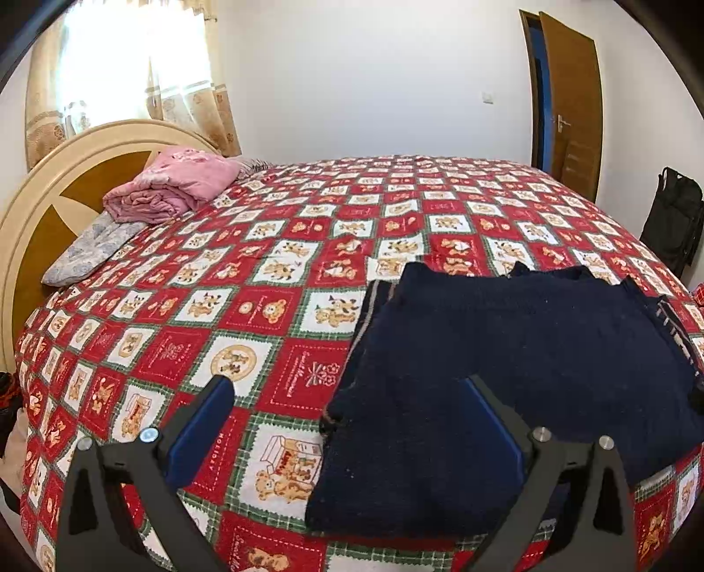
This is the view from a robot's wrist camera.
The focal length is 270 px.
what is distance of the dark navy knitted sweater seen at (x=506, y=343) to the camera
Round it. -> Roughly 20 cm.
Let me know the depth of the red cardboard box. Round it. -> I can't find the red cardboard box in this picture.
